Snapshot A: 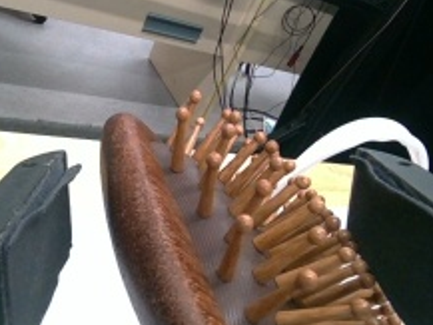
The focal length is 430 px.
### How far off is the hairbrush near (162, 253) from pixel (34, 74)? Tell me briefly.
~1.6 m

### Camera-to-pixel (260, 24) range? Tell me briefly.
Somewhere near 1.5 m.

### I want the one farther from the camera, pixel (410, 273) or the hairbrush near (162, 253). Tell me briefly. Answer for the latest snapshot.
pixel (410, 273)

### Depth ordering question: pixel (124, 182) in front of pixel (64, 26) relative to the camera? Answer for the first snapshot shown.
yes

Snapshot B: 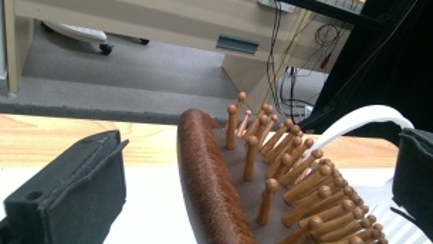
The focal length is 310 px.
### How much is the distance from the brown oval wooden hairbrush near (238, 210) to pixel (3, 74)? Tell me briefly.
approx 1.4 m

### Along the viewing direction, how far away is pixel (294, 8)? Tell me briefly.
It's roughly 1.4 m from the lens.

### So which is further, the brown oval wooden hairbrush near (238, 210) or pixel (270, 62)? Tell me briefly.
I think pixel (270, 62).

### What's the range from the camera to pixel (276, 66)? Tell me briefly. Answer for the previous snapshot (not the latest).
1.7 m or so.

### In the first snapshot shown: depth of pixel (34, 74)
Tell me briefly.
The depth is 1.5 m.

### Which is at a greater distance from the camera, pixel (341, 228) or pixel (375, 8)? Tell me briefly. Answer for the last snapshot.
pixel (375, 8)

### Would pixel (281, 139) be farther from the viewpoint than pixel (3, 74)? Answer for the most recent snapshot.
no

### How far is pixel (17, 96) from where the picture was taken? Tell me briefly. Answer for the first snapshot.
I'd say 1.4 m.

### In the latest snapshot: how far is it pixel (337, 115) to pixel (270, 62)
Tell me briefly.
My estimate is 0.4 m.

